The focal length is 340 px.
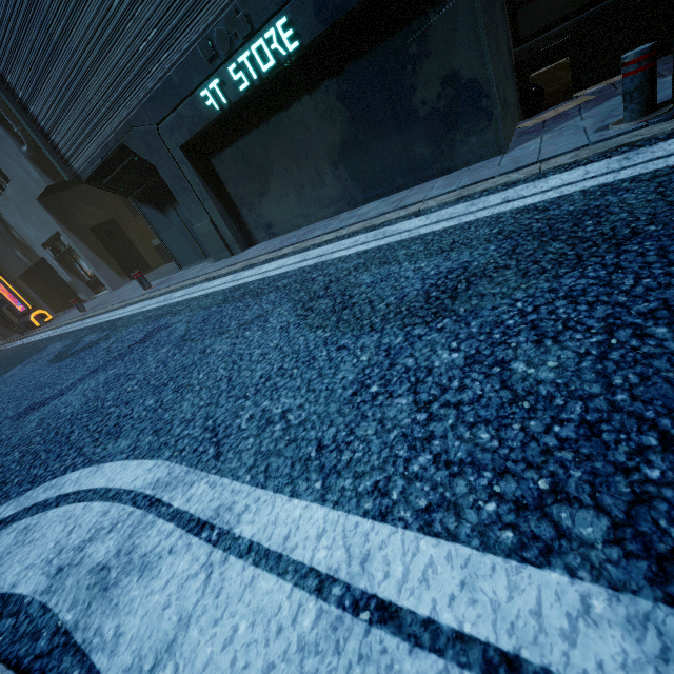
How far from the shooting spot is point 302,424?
1.71 m

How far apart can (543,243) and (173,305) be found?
5637mm

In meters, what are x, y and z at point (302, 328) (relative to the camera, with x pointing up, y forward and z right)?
(0.07, 2.70, -0.27)

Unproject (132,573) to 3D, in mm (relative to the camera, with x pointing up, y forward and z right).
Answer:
(-979, 1396, -848)

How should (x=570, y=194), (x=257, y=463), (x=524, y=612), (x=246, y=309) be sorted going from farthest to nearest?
(x=246, y=309)
(x=570, y=194)
(x=257, y=463)
(x=524, y=612)

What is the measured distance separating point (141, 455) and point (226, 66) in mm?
5522

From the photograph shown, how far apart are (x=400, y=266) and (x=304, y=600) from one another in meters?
2.39

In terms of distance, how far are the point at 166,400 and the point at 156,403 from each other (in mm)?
117

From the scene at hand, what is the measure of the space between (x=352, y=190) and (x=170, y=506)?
519cm

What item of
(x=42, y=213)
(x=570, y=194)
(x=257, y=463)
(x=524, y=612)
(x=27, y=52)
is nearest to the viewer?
(x=524, y=612)

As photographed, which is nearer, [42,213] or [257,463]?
[257,463]

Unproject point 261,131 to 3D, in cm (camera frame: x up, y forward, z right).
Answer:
(343, 561, -125)

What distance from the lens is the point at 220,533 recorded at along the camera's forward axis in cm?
137

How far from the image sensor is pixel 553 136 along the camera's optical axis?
157 inches

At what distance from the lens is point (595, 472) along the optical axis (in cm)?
97

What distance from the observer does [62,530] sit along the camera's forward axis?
6.09ft

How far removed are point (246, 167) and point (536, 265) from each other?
5.73 m

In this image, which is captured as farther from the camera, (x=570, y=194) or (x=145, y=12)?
(x=145, y=12)

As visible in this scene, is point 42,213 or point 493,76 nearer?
point 493,76

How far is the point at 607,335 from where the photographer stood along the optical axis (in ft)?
4.41

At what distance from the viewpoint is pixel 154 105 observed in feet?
19.5

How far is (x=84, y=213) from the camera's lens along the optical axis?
1370 centimetres

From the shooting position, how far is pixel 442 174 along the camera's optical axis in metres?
4.81
